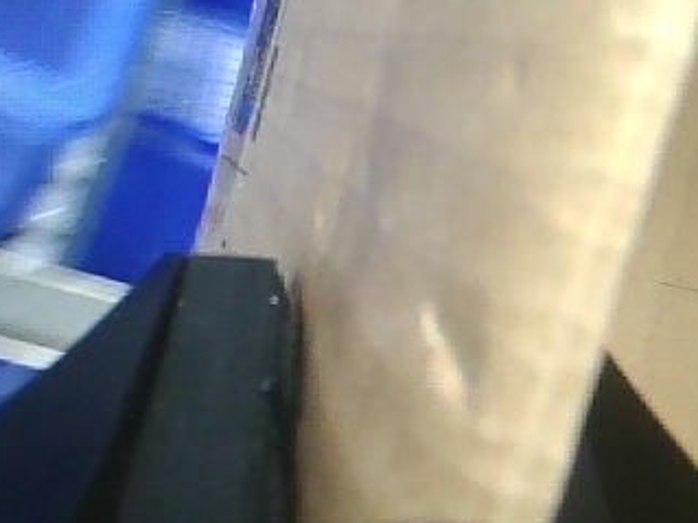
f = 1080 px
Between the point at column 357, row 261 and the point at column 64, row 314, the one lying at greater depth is the point at column 64, row 314.
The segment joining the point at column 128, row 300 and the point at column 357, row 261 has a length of 26mm.
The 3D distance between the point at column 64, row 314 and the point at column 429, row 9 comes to 481mm.
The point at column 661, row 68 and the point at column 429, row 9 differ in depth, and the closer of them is the point at column 661, row 68.
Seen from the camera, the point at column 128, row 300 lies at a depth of 106mm.
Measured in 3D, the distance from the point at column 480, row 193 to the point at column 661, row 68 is 15mm.
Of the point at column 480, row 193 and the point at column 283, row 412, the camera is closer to the point at column 480, row 193.
